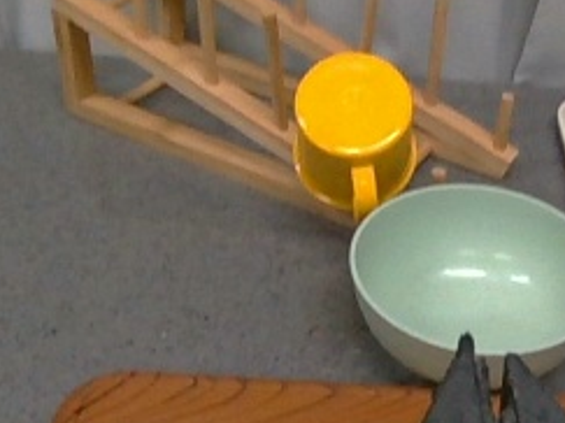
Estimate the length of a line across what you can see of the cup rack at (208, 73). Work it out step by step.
Physical span: about 20.1 cm
Edge pixels: (52, 15), (328, 53)
Span in pixels = sqrt((328 - 52)^2 + (53 - 15)^2) = 279 px
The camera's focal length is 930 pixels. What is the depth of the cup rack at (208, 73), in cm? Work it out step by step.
Depth = focal length * physical span / span in pixels = 930 * 20.1 / 279 = 67.0 cm
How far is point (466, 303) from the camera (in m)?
0.54
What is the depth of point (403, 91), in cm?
52.9
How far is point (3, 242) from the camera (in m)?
0.58
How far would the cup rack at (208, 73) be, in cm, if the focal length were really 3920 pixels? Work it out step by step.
Depth = focal length * physical span / span in pixels = 3920 * 20.1 / 279 = 282.4 cm
